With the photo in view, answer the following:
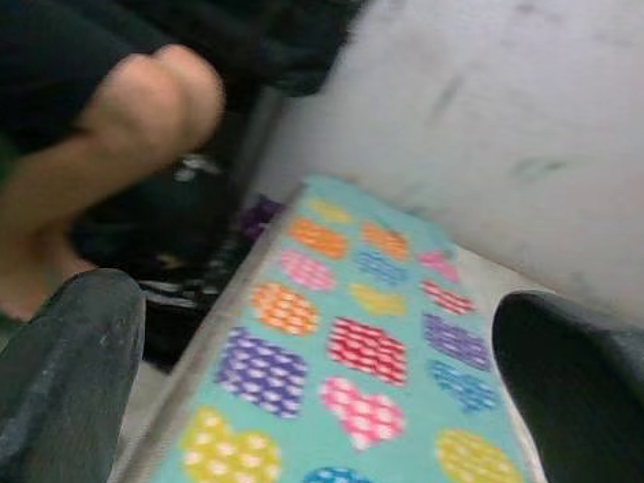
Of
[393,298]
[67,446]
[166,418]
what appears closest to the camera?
[67,446]

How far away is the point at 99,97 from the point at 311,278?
0.47 metres

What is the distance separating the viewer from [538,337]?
91 millimetres

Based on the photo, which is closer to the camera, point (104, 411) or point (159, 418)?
point (104, 411)

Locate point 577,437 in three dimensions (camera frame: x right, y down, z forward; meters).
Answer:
(0.036, 0.028, 0.079)

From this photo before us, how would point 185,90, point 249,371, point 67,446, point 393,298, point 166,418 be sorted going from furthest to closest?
point 393,298
point 185,90
point 249,371
point 166,418
point 67,446

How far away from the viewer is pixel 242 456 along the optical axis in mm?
580

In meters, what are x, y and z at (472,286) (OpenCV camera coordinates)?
(0.362, 0.111, 1.371)

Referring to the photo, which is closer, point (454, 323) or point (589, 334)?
point (589, 334)

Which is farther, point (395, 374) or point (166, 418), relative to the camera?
point (395, 374)

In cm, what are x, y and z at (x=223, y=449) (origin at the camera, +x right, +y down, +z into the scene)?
(-10.5, 22.2, 57.7)

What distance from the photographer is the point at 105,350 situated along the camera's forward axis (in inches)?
2.99

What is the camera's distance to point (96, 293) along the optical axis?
8.3 centimetres

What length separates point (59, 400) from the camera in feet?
0.20

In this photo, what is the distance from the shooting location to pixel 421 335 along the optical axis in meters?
1.01

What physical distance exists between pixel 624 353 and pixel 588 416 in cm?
1.0

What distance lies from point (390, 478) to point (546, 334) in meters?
0.63

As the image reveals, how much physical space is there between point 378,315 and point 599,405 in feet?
3.08

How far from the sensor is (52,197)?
2.611ft

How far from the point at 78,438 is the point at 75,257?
39.87 inches

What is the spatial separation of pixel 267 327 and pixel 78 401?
29.71 inches

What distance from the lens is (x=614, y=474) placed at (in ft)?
0.23

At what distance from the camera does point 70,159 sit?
757mm
